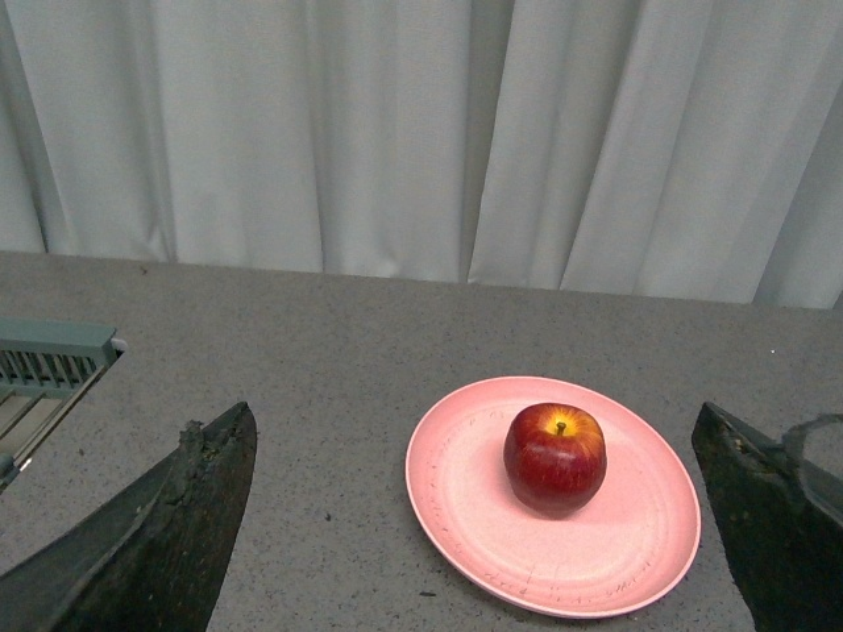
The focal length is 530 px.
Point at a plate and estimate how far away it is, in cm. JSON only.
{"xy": [607, 560], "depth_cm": 38.0}
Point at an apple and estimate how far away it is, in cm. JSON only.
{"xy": [555, 447], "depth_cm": 37.7}
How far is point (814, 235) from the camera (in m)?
0.68
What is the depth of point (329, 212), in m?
0.70
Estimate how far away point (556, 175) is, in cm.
64.6
